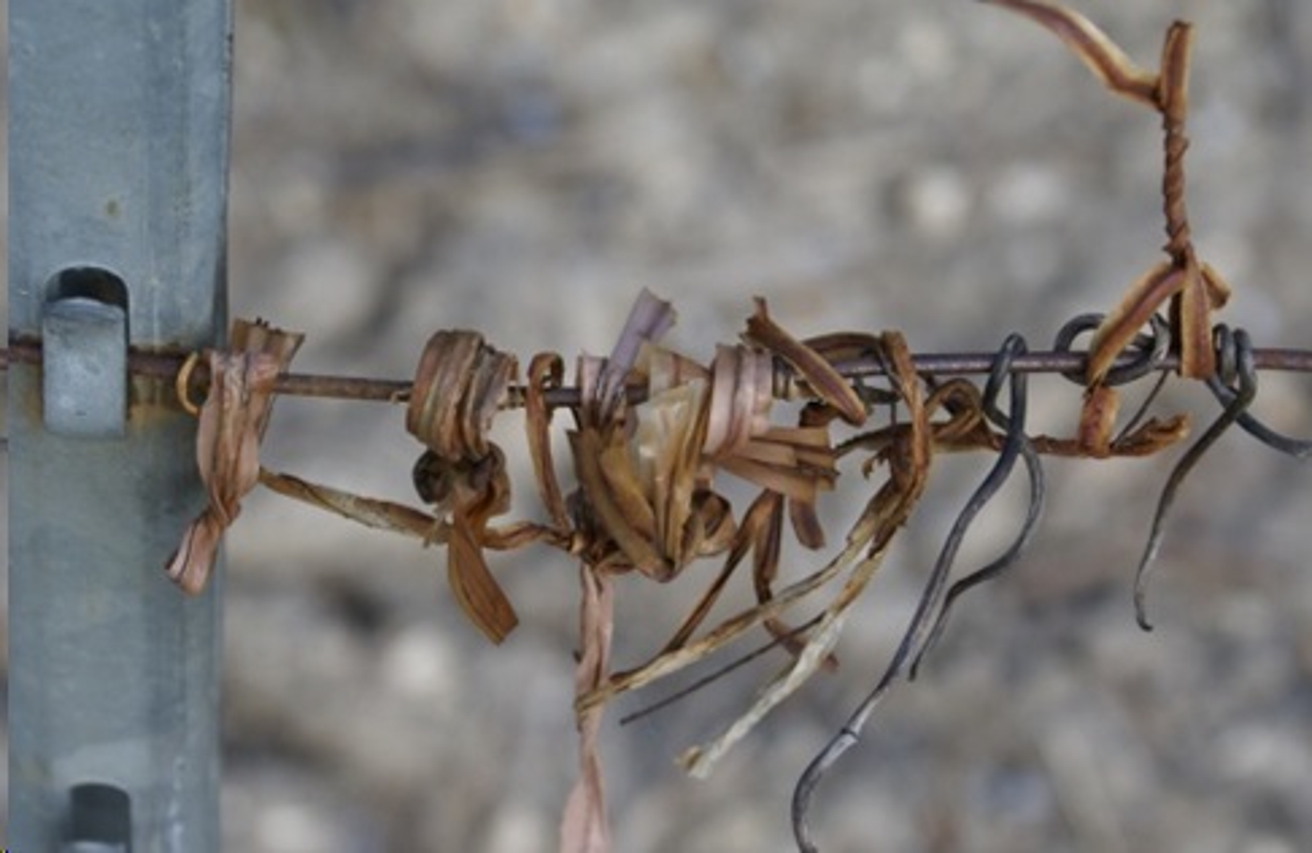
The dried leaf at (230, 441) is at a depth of 0.345 metres.
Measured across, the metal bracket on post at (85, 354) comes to 0.010 metres.
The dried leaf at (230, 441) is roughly 0.007 metres across.
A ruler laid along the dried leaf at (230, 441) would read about 0.033 metres.
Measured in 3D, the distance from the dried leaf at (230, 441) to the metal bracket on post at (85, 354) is 0.020 metres.
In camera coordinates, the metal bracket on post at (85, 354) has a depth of 0.346 metres.
